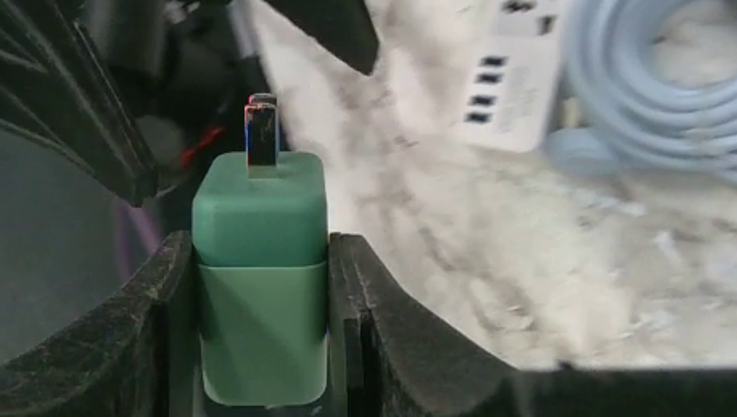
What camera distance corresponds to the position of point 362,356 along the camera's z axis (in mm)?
83

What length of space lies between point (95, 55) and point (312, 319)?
3.08 inches

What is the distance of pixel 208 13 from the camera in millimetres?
539

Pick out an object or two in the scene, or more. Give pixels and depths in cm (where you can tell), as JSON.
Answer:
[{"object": "coiled pale-blue cable", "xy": [724, 24]}, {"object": "white power strip", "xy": [535, 8], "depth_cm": 36.5}]

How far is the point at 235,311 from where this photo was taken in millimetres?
133

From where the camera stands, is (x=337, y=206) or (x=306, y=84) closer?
(x=337, y=206)

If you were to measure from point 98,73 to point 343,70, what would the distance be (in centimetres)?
32.2

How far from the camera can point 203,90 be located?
483 millimetres

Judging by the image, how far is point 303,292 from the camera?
0.439 ft

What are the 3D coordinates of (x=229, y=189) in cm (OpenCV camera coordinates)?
(-2.7, -0.4, 13.3)

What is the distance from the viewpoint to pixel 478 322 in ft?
1.257

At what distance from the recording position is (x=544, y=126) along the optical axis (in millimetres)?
351

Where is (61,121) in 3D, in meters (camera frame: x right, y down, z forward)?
(-0.076, -0.021, 0.164)

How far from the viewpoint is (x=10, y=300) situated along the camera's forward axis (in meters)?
0.617

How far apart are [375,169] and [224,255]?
30.9cm

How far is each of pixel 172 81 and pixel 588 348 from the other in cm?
30.3

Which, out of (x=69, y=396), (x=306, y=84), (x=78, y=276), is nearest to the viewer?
(x=69, y=396)

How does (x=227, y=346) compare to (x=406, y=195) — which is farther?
(x=406, y=195)
